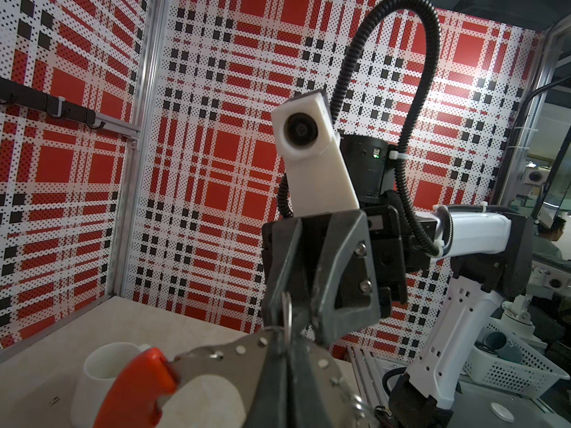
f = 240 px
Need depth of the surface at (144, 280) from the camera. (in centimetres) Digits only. 76
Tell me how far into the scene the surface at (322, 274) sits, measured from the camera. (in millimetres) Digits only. 107
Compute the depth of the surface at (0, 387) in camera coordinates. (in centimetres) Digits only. 40
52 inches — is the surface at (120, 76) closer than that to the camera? Yes.
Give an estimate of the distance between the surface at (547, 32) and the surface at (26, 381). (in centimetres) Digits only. 133
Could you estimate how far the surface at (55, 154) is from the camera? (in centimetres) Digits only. 50
